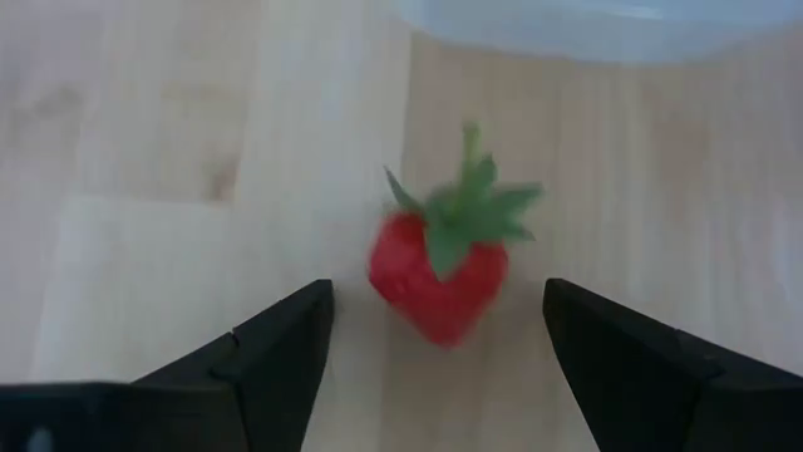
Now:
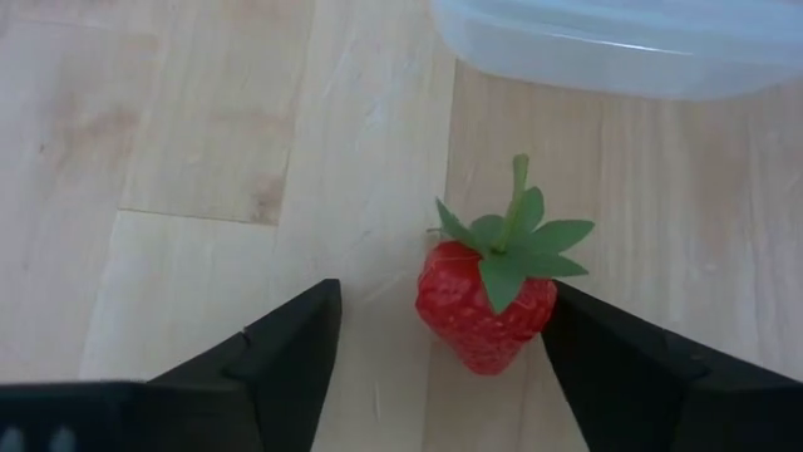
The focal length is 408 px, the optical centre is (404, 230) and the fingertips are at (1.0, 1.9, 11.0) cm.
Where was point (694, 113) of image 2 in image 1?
[654, 78]
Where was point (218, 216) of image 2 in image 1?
[172, 197]
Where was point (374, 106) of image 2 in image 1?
[330, 78]
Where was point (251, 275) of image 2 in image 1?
[206, 256]
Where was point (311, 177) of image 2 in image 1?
[265, 153]
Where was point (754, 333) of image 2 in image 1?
[712, 308]
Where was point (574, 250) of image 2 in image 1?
[527, 220]
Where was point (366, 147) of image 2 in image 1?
[321, 120]
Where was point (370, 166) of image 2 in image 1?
[324, 139]
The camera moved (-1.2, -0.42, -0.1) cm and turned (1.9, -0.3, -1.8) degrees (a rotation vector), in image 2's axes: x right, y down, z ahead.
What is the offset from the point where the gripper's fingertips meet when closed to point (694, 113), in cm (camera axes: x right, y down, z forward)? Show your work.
Same point in image 1: (654, 78)
Lens distortion: small
Without the rotation = (654, 78) rotated by (-1.9, 0.3, 1.8) degrees = (658, 101)
Parallax in x = 658 − 694 = -36 px
Pixels from centre = 658 − 404 = 254 px
Depth = (focal length × move right − pixels from centre × move ahead) / parallax = (408 × (-1.2) − 254 × (-0.1)) / (-36) = (-489.6 − (-25.4)) / (-36) = -464.2 / (-36) = 12.9 cm
Right of the camera ≈ 9.3 cm
Down from the camera ≈ -3.8 cm
From the fingertips = (right, down, depth) − fingertips = (9.3, -3.8, 12.9) − (1.0, 1.9, 11.0) = (8.3, -5.7, 1.9) cm
Between the fingers? no
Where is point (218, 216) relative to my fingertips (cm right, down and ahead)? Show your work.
Same point in image 1: (172, 197)
Lens distortion: small
Without the rotation = (172, 197) rotated by (-1.9, 0.3, 1.8) degrees = (176, 203)
Parallax in x = 176 − 218 = -42 px
Pixels from centre = 176 − 404 = -228 px
Depth = (focal length × move right − pixels from centre × move ahead) / parallax = (408 × (-1.2) − (-228) × (-0.1)) / (-42) = (-489.6 − 22.8) / (-42) = -512.4 / (-42) = 12.2 cm
Right of the camera = (x − centre x) × depth / focal length = (218 − 404) × 12.2 / 408 = -5.6 cm
Down from the camera = (y − centre y) × depth / focal length = (216 − 230) × 12.2 / 408 = -0.4 cm
From the fingertips = (right, down, depth) − fingertips = (-5.6, -0.4, 12.2) − (1.0, 1.9, 11.0) = (-6.6, -2.3, 1.2) cm
Between the fingers? no
